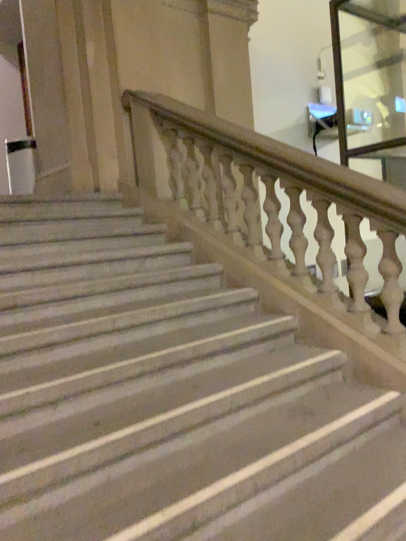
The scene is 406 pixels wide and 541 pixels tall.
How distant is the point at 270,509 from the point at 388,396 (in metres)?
0.86

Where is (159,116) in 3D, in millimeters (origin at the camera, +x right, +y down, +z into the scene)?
(-345, -1215, 3782)

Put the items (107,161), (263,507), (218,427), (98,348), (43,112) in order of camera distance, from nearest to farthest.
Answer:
1. (263,507)
2. (218,427)
3. (98,348)
4. (107,161)
5. (43,112)

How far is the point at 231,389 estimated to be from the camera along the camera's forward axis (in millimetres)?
2121

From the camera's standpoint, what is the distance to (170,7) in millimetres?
4511

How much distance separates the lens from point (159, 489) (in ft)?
5.31

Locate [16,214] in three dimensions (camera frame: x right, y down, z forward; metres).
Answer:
(-1.36, -0.41, 3.51)

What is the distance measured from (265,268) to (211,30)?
2.94 metres

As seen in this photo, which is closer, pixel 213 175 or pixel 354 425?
pixel 354 425

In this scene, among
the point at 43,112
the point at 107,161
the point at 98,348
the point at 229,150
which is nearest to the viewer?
the point at 98,348

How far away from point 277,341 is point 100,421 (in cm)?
117

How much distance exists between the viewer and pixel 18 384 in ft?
6.27

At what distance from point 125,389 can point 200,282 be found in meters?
1.16

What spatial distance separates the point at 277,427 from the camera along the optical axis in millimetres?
2019

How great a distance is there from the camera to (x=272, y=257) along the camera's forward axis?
3148 mm

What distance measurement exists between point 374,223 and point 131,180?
2.30 metres

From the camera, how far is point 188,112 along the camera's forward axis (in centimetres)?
353

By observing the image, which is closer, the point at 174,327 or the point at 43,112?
the point at 174,327

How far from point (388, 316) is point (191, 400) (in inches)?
46.0

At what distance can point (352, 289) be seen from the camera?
2695mm

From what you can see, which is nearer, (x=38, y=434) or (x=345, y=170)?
(x=38, y=434)

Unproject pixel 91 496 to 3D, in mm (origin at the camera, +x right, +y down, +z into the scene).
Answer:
(-365, 736, 1597)

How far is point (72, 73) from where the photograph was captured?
4.15m
